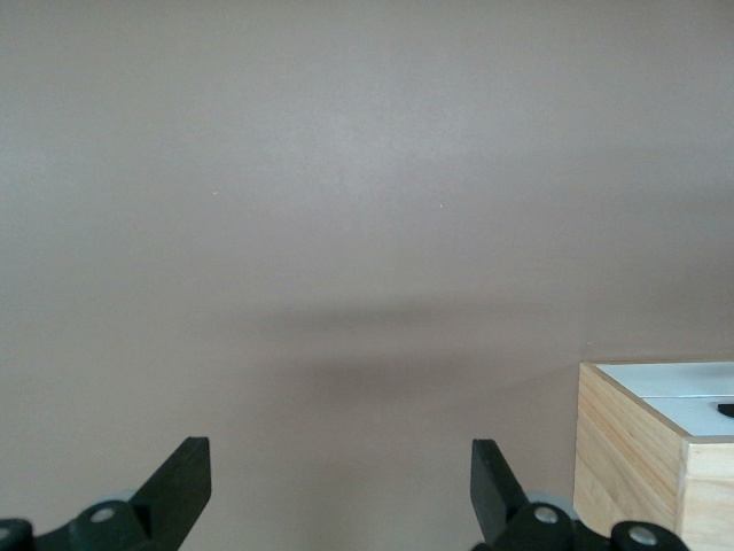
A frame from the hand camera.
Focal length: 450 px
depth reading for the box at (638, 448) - 0.43 m
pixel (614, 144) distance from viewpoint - 0.52 m
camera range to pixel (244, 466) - 0.58 m
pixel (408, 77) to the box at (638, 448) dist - 0.46 m
